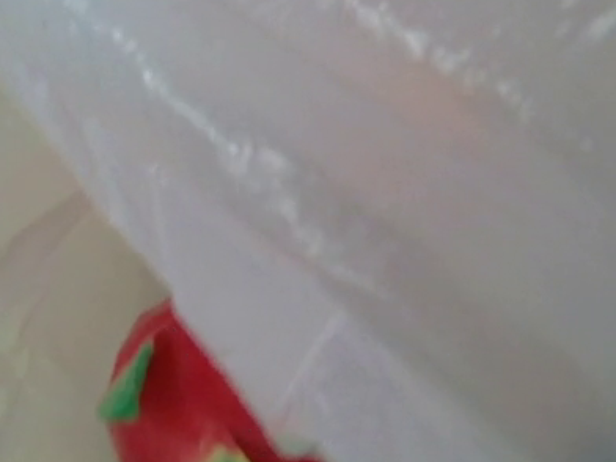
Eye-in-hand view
* **point column 44, row 299 range from camera:** 13 inches
* **point column 91, row 269 distance from lens:** 13 inches
* **range to point column 60, row 403:** 11 inches
* **point column 90, row 288 range from camera:** 13 inches
* **camera depth of point column 51, row 289:** 13 inches
* **d(point column 44, row 299, point column 60, row 403):** 2 inches
* **true distance point column 54, row 173 to point column 90, row 288:** 3 inches
* **farther of point column 54, row 173 and point column 0, row 429:** point column 54, row 173
